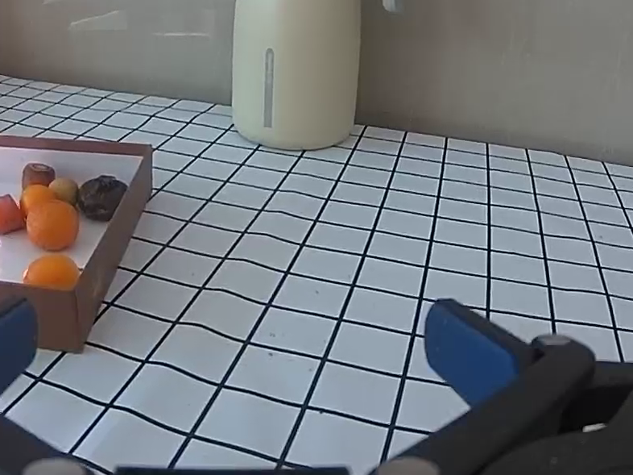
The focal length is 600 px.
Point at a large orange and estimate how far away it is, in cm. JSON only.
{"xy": [53, 222], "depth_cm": 41.4}
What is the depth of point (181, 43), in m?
0.76
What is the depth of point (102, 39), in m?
0.80
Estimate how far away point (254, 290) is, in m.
0.39
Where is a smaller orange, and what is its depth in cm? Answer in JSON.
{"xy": [53, 269], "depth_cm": 35.5}
